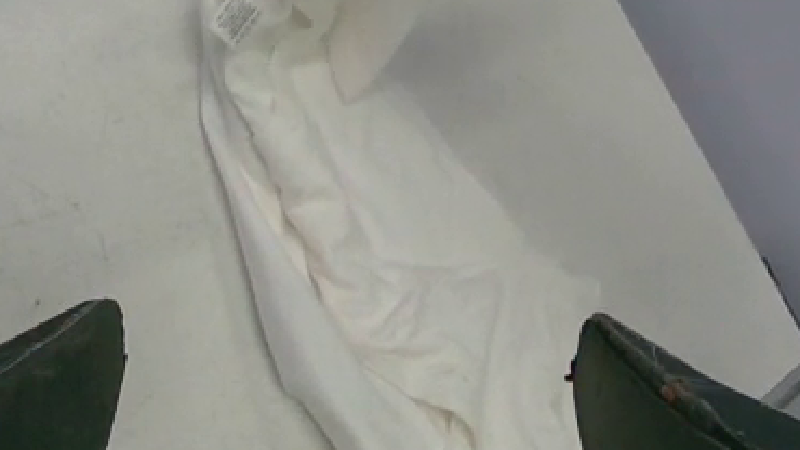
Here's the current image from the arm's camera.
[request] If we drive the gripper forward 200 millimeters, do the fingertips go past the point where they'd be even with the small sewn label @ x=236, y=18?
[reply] No.
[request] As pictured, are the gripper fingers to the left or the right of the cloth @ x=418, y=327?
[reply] Left.
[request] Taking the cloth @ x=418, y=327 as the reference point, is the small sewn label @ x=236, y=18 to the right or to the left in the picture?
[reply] Left.
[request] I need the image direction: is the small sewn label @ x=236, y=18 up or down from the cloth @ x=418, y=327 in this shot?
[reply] Up.
